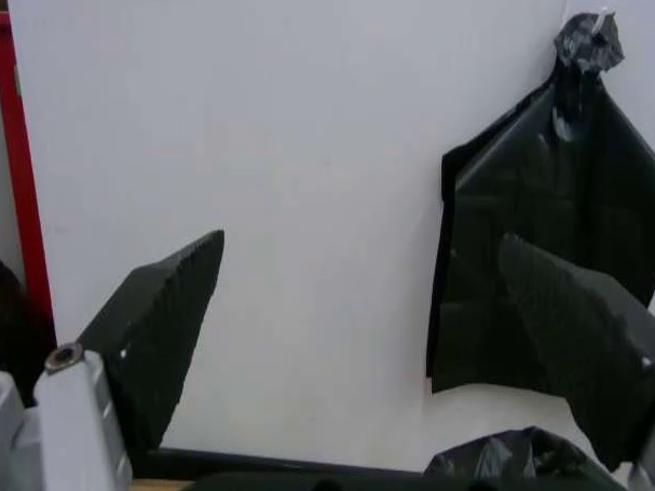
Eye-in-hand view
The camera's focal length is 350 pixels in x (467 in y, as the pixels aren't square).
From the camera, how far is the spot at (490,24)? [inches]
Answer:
Its depth is about 18.1 inches.
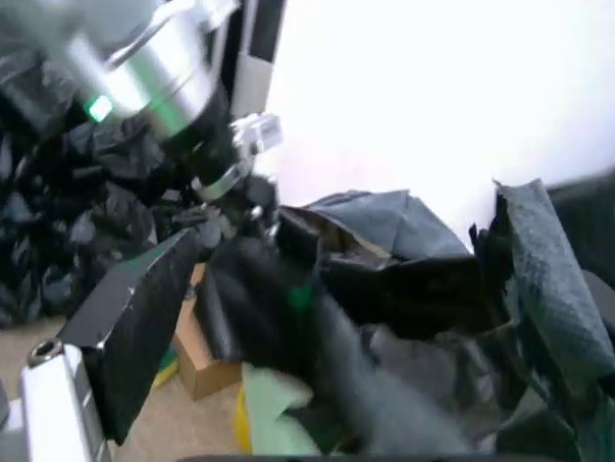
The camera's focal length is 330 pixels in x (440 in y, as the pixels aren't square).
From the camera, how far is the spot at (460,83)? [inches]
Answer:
Its depth is about 20.3 inches.
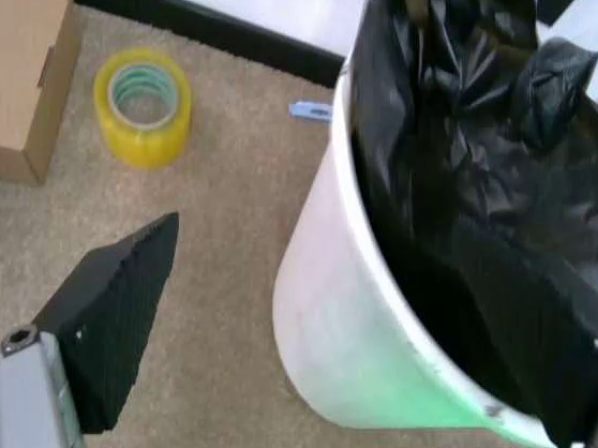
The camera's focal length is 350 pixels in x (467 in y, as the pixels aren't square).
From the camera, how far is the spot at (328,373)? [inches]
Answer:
Its depth is about 12.6 inches.
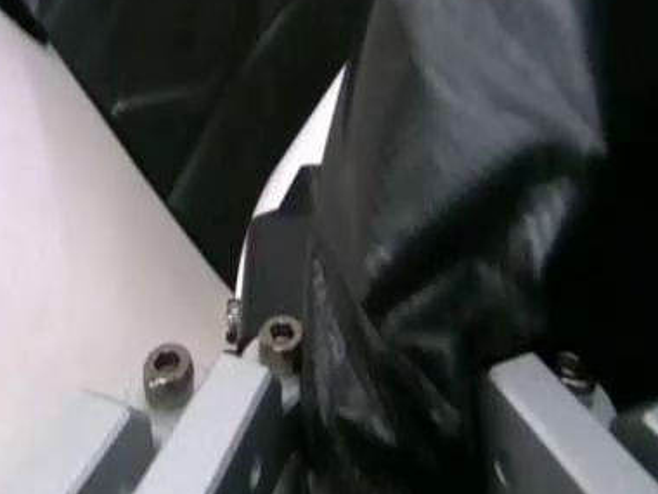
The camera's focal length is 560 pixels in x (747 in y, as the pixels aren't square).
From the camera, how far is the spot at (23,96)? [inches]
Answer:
Its depth is about 14.2 inches.
